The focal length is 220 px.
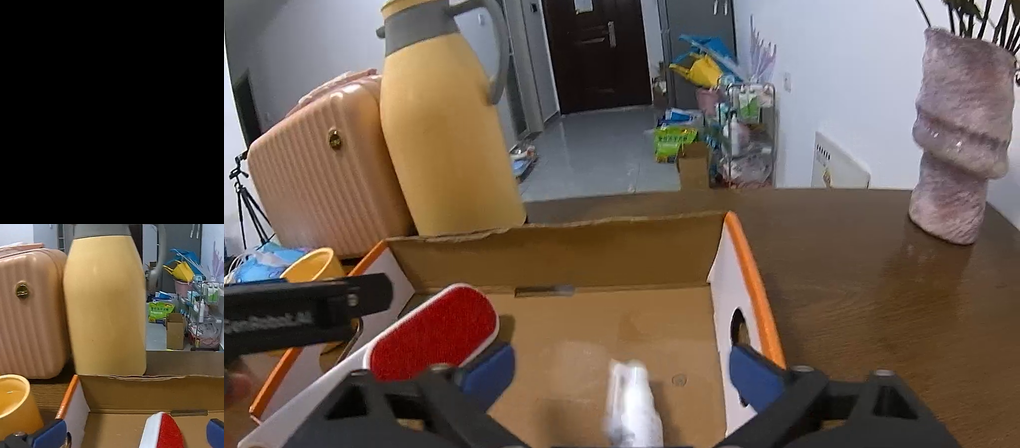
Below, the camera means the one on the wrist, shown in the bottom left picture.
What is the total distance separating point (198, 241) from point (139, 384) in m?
2.788

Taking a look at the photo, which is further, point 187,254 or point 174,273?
point 174,273

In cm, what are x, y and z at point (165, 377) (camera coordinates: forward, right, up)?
(28.3, 7.1, -5.5)

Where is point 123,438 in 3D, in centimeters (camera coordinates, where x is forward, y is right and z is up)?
(27.0, 1.3, -13.6)

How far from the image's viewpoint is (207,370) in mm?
411

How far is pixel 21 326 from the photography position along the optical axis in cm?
34.9

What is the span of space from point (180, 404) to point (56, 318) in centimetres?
23.8

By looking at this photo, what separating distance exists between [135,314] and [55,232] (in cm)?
312.2

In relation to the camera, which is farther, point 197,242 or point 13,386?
point 197,242

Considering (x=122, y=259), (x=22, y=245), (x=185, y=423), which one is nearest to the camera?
(x=185, y=423)

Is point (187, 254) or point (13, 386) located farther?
point (187, 254)

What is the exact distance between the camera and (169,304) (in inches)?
101.28

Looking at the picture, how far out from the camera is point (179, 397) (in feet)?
0.963

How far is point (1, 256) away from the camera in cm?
33.7

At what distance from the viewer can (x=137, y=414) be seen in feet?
1.015

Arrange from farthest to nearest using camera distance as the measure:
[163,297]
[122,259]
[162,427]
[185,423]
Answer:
[163,297], [122,259], [185,423], [162,427]

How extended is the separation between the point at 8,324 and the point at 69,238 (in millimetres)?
3795

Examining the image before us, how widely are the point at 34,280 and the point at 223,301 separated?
72.36 inches

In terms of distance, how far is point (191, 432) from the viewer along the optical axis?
26.8 centimetres

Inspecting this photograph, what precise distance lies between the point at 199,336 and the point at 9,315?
1910mm

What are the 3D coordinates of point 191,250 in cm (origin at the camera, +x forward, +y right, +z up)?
(257.9, 98.1, 114.2)

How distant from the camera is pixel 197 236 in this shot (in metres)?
2.493

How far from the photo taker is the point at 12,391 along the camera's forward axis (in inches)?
11.63
